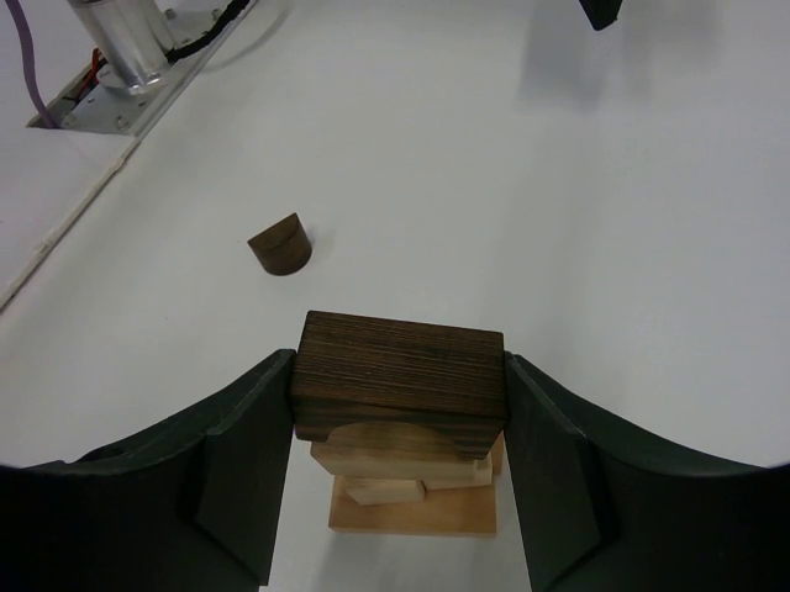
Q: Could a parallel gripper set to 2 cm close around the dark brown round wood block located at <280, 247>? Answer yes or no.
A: No.
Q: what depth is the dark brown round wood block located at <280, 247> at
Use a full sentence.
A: The dark brown round wood block located at <280, 247> lies at roughly 294 mm from the camera.
